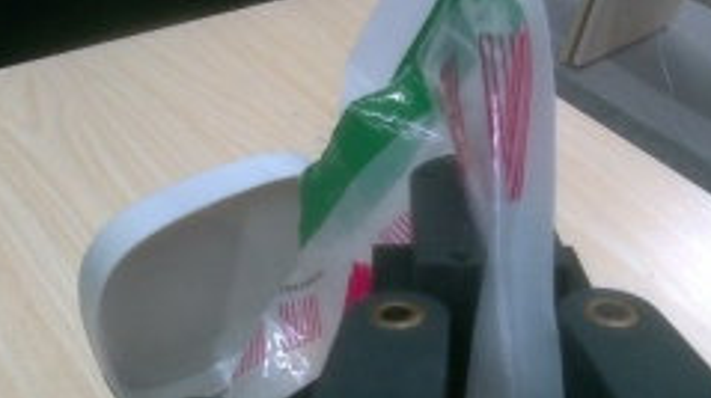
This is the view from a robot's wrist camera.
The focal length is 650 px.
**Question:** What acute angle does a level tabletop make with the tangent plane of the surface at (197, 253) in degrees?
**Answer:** roughly 89 degrees

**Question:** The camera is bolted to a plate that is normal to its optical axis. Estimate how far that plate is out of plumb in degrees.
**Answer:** roughly 44 degrees

